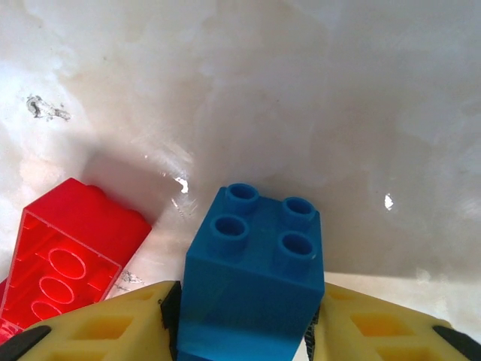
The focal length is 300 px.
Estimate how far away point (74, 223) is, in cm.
8.4
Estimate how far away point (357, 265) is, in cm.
9.7
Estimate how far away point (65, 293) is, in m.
0.10
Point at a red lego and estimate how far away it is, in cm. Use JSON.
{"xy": [77, 240], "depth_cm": 8.1}
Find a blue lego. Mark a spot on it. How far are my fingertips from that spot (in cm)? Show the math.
Where the fingertips would meet: at (242, 295), depth ≈ 9.3 cm
Blue lego: at (252, 289), depth ≈ 6.7 cm
Ahead = object depth − fingertip depth = 6.7 − 9.3 = -2.6 cm
Right of the fingertips ≈ 0.2 cm
Down from the fingertips ≈ -1.1 cm
Straight-line distance = √(ahead² + right² + down²) = √((-2.6)² + 0.2² + (-1.1)²) = 2.8 cm
